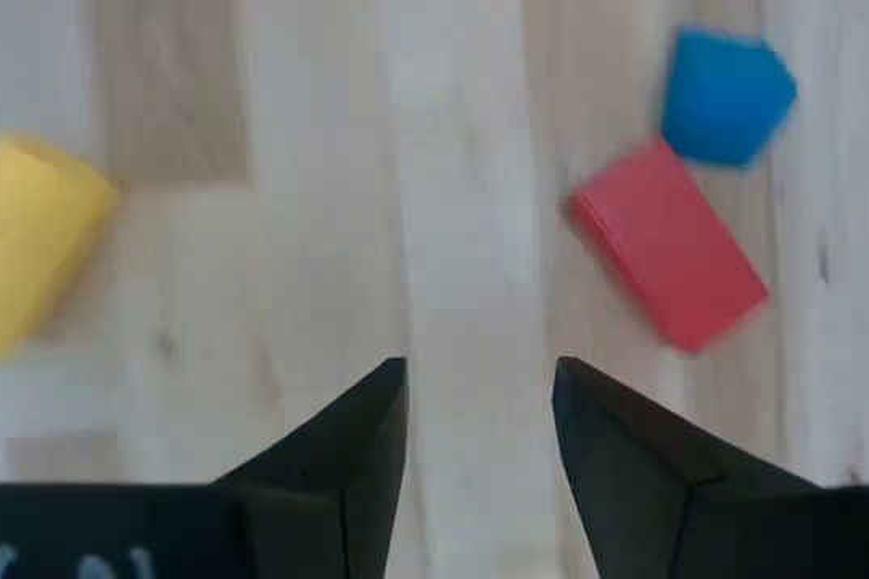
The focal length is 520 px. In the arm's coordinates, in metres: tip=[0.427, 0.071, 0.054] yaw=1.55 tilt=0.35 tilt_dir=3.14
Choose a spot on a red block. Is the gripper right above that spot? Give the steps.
Red block: pixel (642, 209)
Where the gripper would land: (469, 351)
Offset right in the image ≈ 0.048 m
Offset up in the image ≈ 0.042 m
Image right, in the arm's axes = (cos(yaw), sin(yaw)) = (cos(1.55), sin(1.55)) = (0.021, 1.000)
Image up, in the arm's axes = (-sin(yaw), cos(yaw)) = (-1.000, 0.021)
Move = offset right * image right + offset up * image up = 0.048 * (0.021, 1.000) + 0.042 * (-1.000, 0.021) = (-0.041, 0.049) m
Goal = tip + move = (0.427, 0.071) + (-0.041, 0.049) = (0.386, 0.120) m
Length of the move = sqrt((-0.041)^2 + 0.049^2) = 0.064 m
Lined up (within 0.02 m)? 0.064 >= 0.02, so no
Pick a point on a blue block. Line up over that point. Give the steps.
Blue block: pixel (733, 94)
Where the gripper would land: (469, 351)
Offset right in the image ≈ 0.072 m
Offset up in the image ≈ 0.075 m
Image right, in the arm's axes = (cos(yaw), sin(yaw)) = (cos(1.55), sin(1.55)) = (0.021, 1.000)
Image up, in the arm's axes = (-sin(yaw), cos(yaw)) = (-1.000, 0.021)
Move = offset right * image right + offset up * image up = 0.072 * (0.021, 1.000) + 0.075 * (-1.000, 0.021) = (-0.073, 0.074) m
Goal = tip + move = (0.427, 0.071) + (-0.073, 0.074) = (0.354, 0.145) m
Length of the move = sqrt((-0.073)^2 + 0.074^2) = 0.104 m
Lined up already (within 0.02 m)? 0.104 >= 0.02, so no
